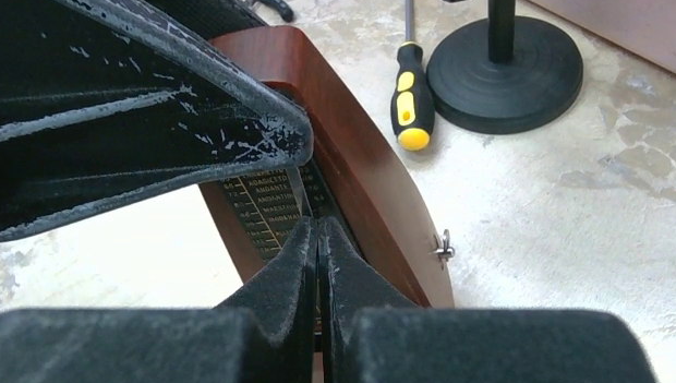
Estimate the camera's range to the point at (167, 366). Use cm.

~3.2 cm.

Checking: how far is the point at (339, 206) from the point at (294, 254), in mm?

~41 mm.

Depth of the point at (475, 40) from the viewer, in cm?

~35.6 cm.

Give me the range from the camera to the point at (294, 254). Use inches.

~4.3 in.

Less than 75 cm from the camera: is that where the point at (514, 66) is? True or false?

True.

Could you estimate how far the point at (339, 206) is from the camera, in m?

~0.147 m.

